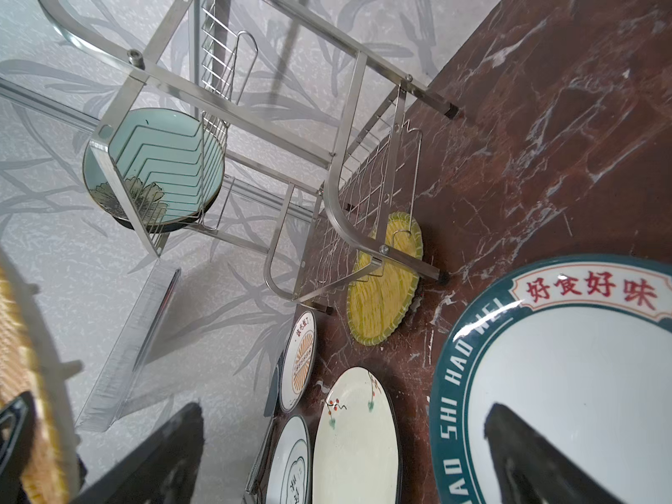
Straight-line distance, the surface at <417, 421> to the surface at <433, 323>: 92 mm.
Straight-line distance, the surface at <589, 235> to the surface at <296, 264>: 837 mm.
Straight-line distance, the surface at <280, 89> to the surface at <651, 377>: 673 mm.
Between the surface at <589, 235> and the surface at <651, 377>, the one that comes first in depth is the surface at <651, 377>.
Looking through the camera, the surface at <427, 438> is about 261 mm away.
In the comparison between the surface at <280, 89> and the surface at <417, 421>, the closer to the camera is the surface at <417, 421>.
